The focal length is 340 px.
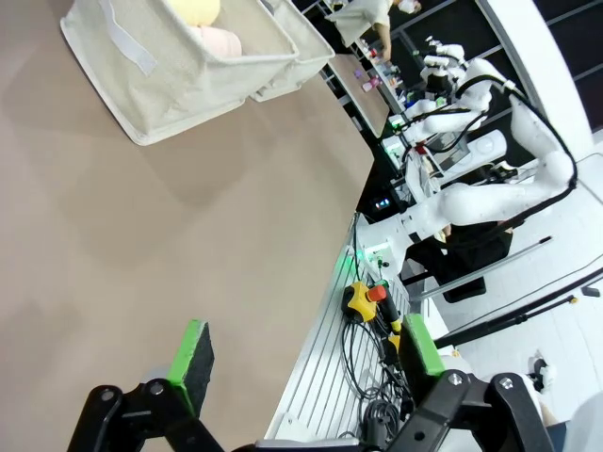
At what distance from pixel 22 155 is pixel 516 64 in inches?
188.53

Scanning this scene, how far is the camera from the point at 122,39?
27.6 cm

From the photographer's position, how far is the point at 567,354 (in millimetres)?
1792

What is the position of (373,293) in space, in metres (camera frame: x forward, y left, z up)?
(0.824, -0.180, -0.154)

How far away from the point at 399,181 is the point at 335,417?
178.1cm

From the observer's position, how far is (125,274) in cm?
27.1

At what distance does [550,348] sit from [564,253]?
3.657ft

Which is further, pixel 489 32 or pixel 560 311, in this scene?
pixel 489 32

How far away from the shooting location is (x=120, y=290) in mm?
259

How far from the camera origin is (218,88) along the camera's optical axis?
0.35 metres

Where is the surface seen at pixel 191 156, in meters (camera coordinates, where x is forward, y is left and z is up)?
(0.402, 0.135, 0.092)

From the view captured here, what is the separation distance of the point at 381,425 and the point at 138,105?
0.74 m

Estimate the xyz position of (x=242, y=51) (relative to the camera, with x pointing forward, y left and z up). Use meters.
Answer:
(0.516, 0.098, 0.303)

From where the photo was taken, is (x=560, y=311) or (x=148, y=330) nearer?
(x=148, y=330)

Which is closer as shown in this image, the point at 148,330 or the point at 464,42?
the point at 148,330

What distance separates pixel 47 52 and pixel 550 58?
4.71m

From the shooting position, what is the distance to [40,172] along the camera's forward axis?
0.755 feet

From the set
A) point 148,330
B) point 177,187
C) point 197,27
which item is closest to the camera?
point 148,330

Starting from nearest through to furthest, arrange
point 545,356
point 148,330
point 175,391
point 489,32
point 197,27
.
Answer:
1. point 175,391
2. point 148,330
3. point 197,27
4. point 545,356
5. point 489,32

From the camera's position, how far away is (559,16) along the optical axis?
265.8 cm

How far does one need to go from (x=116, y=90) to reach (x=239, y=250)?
23.6cm

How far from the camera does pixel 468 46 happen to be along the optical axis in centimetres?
355.6

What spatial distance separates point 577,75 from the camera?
2.90 metres
